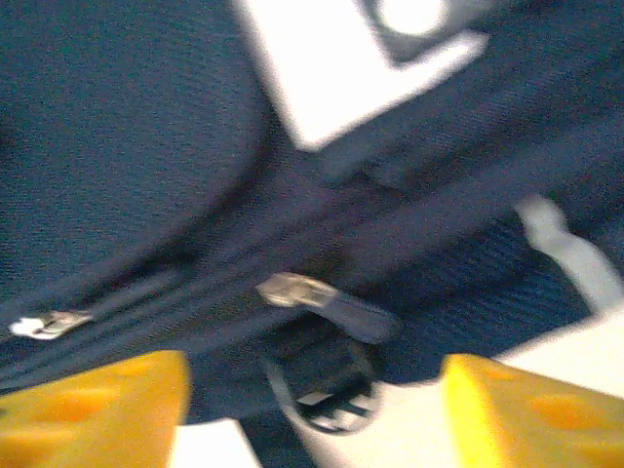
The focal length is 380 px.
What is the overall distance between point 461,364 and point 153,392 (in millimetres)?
67

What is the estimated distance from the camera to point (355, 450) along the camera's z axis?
0.180m

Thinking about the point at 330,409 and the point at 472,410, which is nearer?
the point at 472,410

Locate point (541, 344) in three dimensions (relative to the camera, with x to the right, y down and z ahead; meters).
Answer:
(0.105, 0.050, 0.172)

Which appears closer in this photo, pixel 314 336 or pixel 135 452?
pixel 135 452

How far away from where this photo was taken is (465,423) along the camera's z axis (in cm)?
8.4

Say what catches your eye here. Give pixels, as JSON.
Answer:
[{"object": "dark strap ring", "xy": [327, 400]}]

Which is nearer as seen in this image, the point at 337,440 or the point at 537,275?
the point at 537,275

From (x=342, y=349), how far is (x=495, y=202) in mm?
70

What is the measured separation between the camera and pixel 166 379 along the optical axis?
0.084 m

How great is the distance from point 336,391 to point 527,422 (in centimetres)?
7.9

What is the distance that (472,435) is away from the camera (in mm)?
81

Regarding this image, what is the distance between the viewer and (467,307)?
13.2 cm

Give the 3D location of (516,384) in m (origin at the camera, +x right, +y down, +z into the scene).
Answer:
(0.040, 0.029, 0.074)

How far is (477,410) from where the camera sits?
0.255 ft

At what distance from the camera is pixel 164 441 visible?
0.084m

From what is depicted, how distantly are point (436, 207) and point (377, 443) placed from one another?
0.122 m

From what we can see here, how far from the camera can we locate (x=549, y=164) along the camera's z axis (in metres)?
0.114
